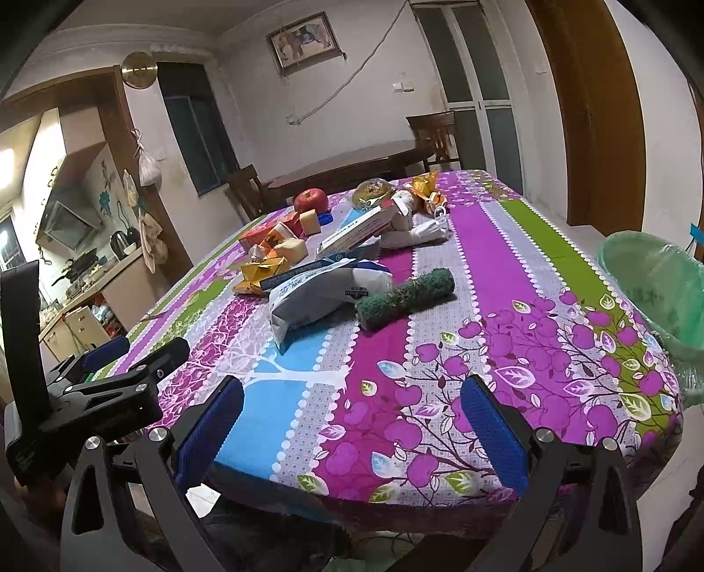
pixel (x=219, y=113) or pixel (x=460, y=172) nearer to camera
Answer in JSON. -> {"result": "pixel (x=460, y=172)"}
pixel (x=273, y=174) or pixel (x=552, y=158) nearer to camera
Answer in JSON. -> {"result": "pixel (x=552, y=158)"}
pixel (x=284, y=110) or pixel (x=482, y=502) nearer to camera
Answer in JSON. -> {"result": "pixel (x=482, y=502)"}
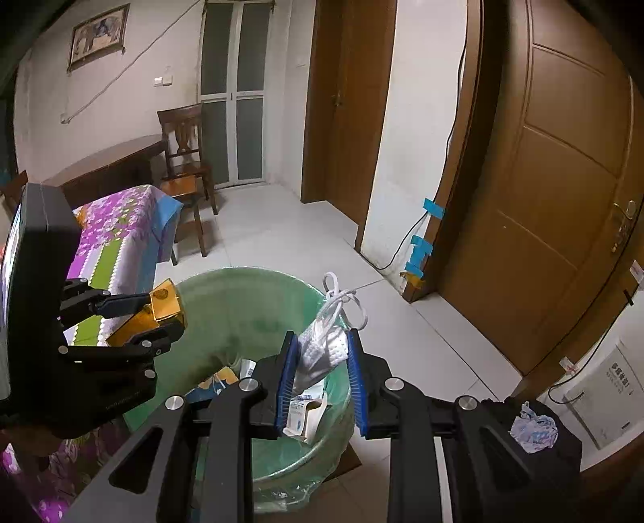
pixel (x=211, y=227) or pixel (x=180, y=266) nearer to camera
Answer in JSON. -> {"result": "pixel (x=180, y=266)"}
pixel (x=131, y=152) or pixel (x=147, y=312) nearer to camera
Answer in JSON. -> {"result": "pixel (x=147, y=312)"}
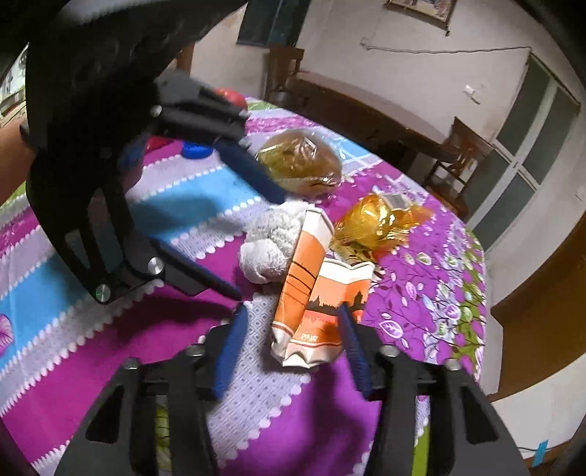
pixel (x=112, y=288) or pixel (x=307, y=391) nearer to camera
Answer in JSON. -> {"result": "pixel (x=112, y=288)"}
pixel (x=291, y=279) or pixel (x=133, y=265) nearer to camera
Answer in JSON. -> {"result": "pixel (x=133, y=265)"}
